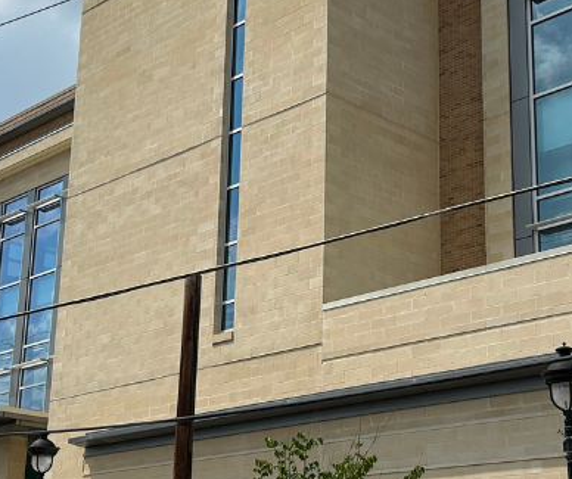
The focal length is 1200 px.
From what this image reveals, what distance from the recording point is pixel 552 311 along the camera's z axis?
17070 mm

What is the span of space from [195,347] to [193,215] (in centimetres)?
550

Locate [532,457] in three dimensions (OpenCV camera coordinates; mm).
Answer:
(3454, 3053, 16584)

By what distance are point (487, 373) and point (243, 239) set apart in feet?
22.4

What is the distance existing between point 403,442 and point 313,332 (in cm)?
306

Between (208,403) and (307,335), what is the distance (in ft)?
8.65

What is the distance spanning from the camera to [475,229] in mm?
22783

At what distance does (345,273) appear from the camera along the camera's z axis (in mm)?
21233

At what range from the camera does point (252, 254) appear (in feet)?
73.3

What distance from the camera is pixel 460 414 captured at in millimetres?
17689

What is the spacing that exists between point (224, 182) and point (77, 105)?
6.20 m

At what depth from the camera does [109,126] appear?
88.8 ft

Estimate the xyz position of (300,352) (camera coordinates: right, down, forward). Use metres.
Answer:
(0.25, 1.97, 20.76)

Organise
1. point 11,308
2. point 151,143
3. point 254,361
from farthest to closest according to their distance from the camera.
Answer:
point 11,308
point 151,143
point 254,361

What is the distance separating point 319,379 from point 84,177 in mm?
9488

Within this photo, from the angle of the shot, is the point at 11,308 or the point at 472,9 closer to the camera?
the point at 472,9

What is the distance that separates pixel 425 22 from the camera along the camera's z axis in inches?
972

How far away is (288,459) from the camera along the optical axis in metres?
20.4

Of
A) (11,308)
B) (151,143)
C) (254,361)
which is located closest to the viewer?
(254,361)

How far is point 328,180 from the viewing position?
2150cm

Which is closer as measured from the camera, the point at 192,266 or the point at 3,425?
the point at 192,266

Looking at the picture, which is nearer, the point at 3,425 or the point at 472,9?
the point at 472,9

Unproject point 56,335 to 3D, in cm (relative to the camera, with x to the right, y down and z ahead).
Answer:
(-500, 210, 2632)
